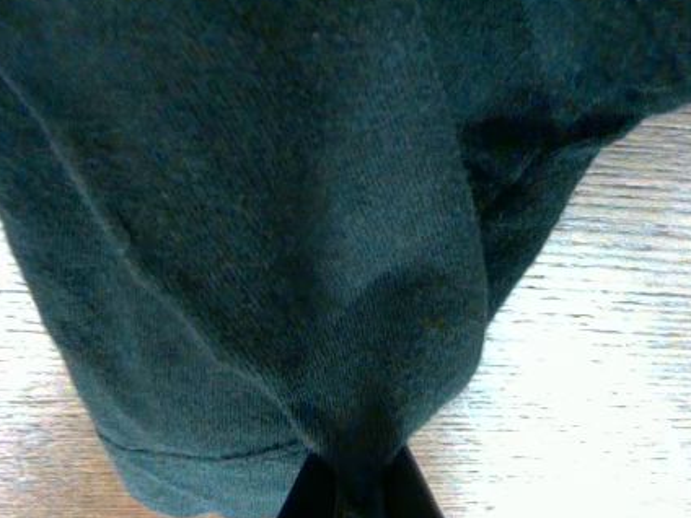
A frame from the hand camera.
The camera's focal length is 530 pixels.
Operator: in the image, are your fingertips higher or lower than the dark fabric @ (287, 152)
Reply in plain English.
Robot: The fingertips are lower in the image.
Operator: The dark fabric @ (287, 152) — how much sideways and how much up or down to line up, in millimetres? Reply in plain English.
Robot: 11 millimeters left and 53 millimeters up in the gripper's own frame.
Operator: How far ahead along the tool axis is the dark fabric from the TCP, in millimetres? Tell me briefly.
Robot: About 9 millimeters.
